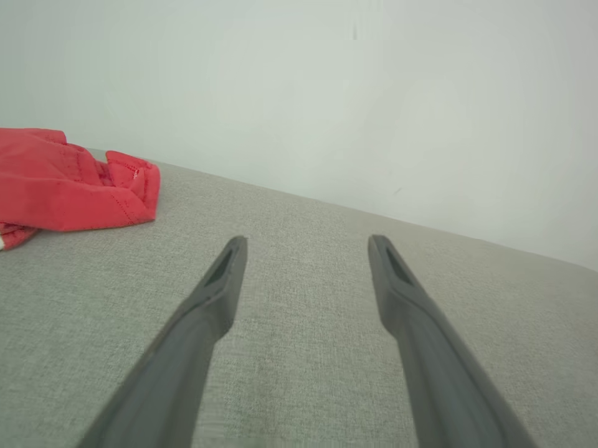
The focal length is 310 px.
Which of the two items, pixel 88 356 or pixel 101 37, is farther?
pixel 101 37

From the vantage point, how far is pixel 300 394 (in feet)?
0.620

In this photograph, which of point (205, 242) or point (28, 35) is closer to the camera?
point (205, 242)

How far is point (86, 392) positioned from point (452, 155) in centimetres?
66.7

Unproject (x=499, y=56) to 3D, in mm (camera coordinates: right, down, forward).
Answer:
(360, -301, 538)

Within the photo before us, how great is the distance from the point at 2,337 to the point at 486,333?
373 mm

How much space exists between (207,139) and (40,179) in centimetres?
36.1

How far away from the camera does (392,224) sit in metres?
0.460

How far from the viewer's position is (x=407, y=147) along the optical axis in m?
0.607

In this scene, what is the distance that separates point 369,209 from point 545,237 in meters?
0.438

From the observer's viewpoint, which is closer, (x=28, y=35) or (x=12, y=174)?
(x=12, y=174)

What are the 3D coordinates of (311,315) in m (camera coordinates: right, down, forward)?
(0.011, 0.074, 0.243)

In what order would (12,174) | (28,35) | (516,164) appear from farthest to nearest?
1. (516,164)
2. (28,35)
3. (12,174)

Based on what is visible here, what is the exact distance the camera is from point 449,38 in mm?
525

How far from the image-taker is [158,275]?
24.3 centimetres

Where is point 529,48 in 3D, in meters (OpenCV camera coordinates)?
(0.413, -0.316, 0.531)

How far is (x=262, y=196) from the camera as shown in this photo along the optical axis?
0.434m

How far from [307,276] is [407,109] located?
44.1cm

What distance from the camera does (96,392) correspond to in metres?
0.164

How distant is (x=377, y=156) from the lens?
0.614 meters

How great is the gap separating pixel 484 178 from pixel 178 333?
71.8cm

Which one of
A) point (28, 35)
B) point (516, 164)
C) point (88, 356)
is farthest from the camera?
point (516, 164)

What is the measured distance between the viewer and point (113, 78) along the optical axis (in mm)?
548
